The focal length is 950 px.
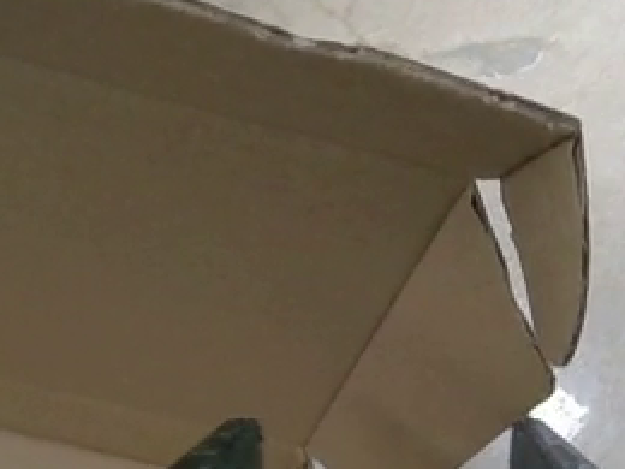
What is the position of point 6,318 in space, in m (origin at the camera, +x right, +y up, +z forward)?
(-0.064, -0.018, 0.205)

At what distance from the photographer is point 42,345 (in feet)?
0.69

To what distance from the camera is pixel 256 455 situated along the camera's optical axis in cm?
14.1

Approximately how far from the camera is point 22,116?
15.1 cm

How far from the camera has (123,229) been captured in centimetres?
17.0

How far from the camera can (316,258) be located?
16.3cm

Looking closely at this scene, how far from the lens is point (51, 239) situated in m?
0.18

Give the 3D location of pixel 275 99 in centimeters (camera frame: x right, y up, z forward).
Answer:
(-0.5, 1.8, 13.1)

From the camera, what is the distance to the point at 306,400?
20.3cm

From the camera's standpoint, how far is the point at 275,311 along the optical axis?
0.591ft

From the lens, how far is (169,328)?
193 mm

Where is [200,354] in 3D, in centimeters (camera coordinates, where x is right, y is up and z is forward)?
(-2.3, -2.5, 19.8)
